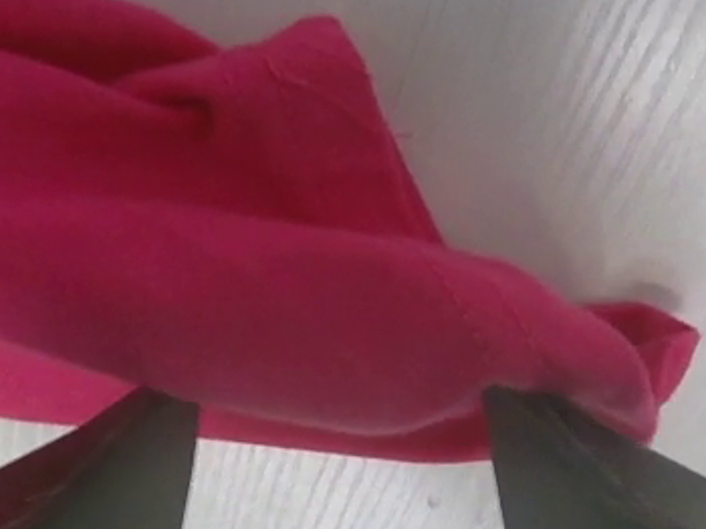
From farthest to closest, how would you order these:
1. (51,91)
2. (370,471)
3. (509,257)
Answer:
(370,471), (509,257), (51,91)

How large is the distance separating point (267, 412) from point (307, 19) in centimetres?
6.1

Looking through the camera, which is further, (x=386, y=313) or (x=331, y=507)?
(x=331, y=507)

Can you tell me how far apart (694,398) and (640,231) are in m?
0.040

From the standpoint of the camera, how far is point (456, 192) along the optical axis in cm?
13.7

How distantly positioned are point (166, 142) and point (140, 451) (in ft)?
0.147

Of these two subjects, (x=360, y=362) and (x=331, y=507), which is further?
(x=331, y=507)

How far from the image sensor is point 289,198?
12.2 cm

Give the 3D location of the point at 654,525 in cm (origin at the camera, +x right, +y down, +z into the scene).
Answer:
(2.9, 2.5, 7.4)

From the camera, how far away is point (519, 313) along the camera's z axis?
120mm

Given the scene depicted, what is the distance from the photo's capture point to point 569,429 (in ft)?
0.351

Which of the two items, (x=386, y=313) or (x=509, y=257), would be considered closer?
(x=386, y=313)

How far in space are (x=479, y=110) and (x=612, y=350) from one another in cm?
4.4

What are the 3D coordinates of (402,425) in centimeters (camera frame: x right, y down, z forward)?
(0.8, 2.5, 12.2)

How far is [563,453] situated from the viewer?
0.098 meters

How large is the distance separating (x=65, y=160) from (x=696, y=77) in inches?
3.81

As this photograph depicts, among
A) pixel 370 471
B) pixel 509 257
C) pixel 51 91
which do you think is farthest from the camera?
pixel 370 471

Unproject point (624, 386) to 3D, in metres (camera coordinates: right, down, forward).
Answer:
(0.045, 0.020, 0.128)

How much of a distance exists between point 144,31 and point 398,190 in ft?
0.146

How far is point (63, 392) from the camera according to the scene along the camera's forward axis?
144mm

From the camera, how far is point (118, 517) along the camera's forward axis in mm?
88

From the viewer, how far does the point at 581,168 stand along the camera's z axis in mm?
133

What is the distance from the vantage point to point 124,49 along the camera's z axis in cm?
11.6
